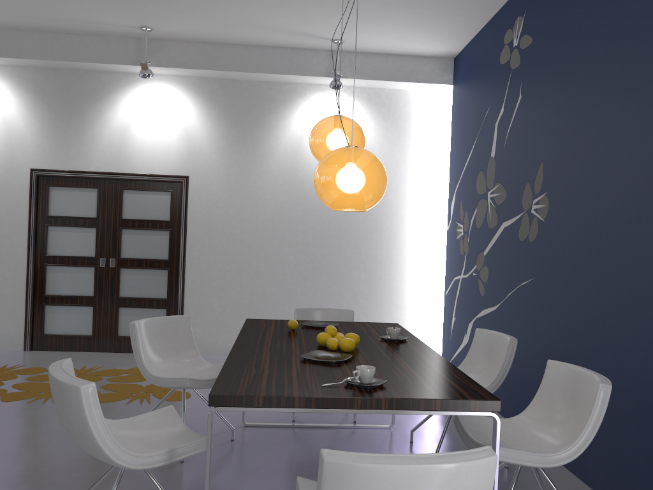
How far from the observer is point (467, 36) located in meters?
5.73

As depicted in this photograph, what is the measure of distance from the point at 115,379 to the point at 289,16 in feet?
12.5

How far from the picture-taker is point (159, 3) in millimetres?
5210

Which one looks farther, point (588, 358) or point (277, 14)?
point (277, 14)

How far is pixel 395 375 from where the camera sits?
2.54m

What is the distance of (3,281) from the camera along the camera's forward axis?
637 cm

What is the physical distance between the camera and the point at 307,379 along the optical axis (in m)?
2.40

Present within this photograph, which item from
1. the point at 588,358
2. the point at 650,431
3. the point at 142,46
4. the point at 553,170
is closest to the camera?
the point at 650,431

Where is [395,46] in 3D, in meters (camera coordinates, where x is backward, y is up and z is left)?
(-6.11, 2.14, -0.74)

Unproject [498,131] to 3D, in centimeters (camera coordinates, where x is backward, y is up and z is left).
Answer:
(-496, 99, -151)

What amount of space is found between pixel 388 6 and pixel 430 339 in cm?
371

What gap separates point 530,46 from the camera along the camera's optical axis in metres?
4.37

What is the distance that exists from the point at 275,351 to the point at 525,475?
5.77ft

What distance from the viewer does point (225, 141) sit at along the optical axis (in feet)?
21.4

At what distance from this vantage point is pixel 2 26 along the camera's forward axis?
19.6ft

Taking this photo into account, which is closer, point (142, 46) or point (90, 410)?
point (90, 410)

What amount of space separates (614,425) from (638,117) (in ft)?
5.43

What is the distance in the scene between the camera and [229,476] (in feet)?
10.7

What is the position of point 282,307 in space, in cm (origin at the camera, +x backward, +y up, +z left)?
(-660, -73, 52)

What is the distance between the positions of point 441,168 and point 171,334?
400 centimetres

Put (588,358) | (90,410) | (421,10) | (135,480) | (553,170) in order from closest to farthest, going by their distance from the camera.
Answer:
1. (90,410)
2. (135,480)
3. (588,358)
4. (553,170)
5. (421,10)

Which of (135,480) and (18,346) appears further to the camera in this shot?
(18,346)

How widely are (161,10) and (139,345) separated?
3.38m
